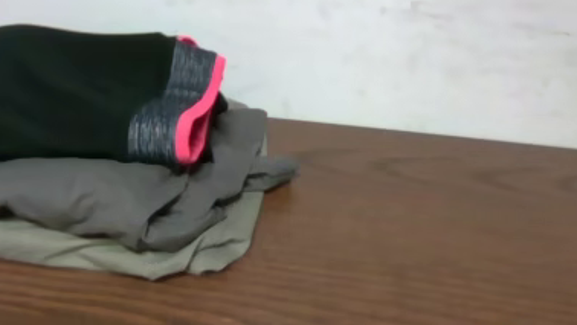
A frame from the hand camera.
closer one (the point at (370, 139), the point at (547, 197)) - The point at (547, 197)
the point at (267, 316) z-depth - 13.0 inches
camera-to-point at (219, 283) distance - 14.1 inches
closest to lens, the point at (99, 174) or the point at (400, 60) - The point at (99, 174)
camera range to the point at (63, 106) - 15.5 inches
